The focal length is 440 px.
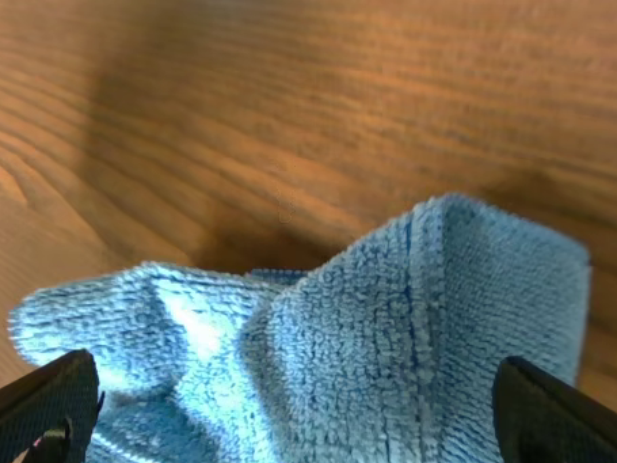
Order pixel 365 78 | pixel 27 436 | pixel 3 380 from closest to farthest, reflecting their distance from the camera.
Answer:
pixel 27 436 < pixel 365 78 < pixel 3 380

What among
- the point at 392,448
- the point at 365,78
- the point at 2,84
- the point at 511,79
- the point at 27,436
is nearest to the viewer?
the point at 27,436

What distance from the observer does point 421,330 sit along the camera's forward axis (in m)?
0.106

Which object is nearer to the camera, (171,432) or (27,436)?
(27,436)

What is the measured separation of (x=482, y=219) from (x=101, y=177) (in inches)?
7.79

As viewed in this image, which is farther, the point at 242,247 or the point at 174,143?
the point at 174,143

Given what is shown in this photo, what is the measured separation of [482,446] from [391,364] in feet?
0.099

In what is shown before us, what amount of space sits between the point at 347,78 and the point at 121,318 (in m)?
0.126

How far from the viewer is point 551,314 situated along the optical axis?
0.390 feet

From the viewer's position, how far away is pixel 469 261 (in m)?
0.114

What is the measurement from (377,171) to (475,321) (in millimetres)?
74

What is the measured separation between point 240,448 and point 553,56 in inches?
6.32

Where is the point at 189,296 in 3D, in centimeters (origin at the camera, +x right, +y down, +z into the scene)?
(-3.8, 2.1, 13.8)

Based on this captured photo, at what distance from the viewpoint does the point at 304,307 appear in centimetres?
11.7

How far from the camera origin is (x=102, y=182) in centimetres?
23.2

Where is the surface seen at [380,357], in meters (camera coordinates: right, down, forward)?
(0.017, 0.031, 0.108)

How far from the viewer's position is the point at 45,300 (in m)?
0.135

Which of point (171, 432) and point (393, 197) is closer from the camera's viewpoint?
point (171, 432)

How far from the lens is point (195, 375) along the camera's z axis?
138mm

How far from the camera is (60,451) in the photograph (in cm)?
8.1

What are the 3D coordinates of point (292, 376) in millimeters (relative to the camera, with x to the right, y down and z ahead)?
(-4, 38, 116)

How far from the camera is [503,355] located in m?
0.114

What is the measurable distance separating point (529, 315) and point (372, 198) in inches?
2.75
